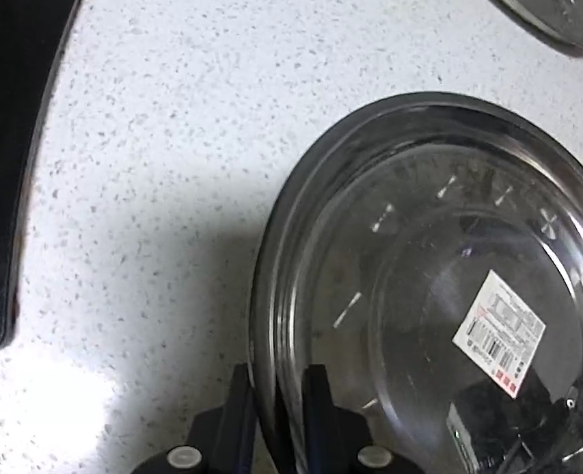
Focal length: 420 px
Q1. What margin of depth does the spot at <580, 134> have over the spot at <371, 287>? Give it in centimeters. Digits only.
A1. 10.7

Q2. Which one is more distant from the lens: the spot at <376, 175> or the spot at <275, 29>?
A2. spot at <275, 29>

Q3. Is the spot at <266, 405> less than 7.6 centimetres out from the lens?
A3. no

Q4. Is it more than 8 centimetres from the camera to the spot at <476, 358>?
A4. yes

